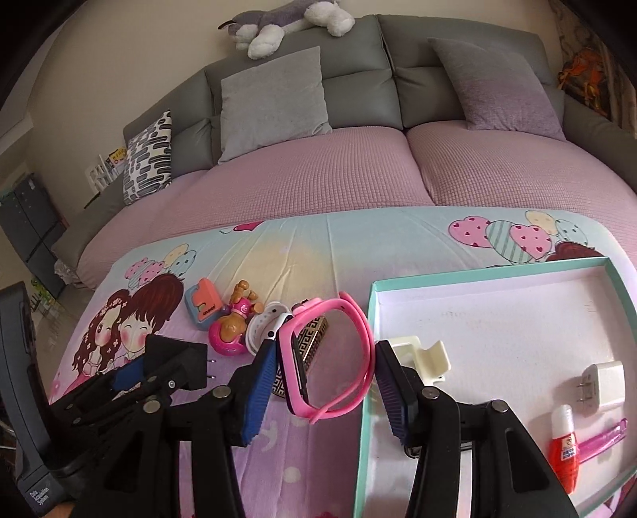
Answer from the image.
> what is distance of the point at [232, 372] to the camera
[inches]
8.4 in or so.
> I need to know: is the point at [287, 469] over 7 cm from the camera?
yes
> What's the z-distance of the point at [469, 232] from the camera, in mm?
Roughly 249 mm.
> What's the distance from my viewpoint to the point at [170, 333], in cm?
It's 26.3 cm away.
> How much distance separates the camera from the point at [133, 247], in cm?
Approximately 57.0 cm.
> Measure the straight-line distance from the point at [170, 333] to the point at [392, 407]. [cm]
The distance is about 28.7 cm.
